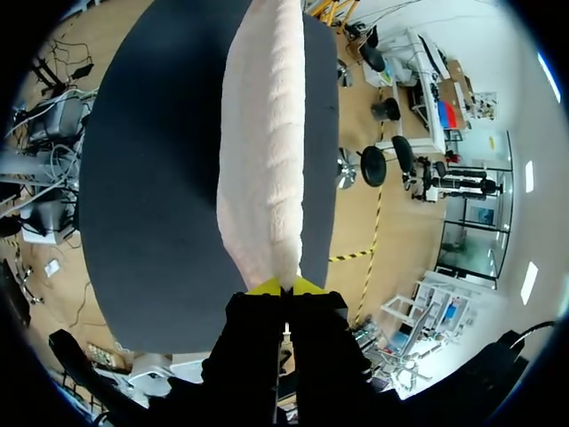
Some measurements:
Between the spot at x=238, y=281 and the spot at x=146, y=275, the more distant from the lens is the spot at x=238, y=281.
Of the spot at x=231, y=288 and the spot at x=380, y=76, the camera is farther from the spot at x=380, y=76.
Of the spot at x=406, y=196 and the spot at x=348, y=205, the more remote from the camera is the spot at x=406, y=196.
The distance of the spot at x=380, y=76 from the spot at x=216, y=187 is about 1.928 m.
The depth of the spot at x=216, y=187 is 0.373 m.
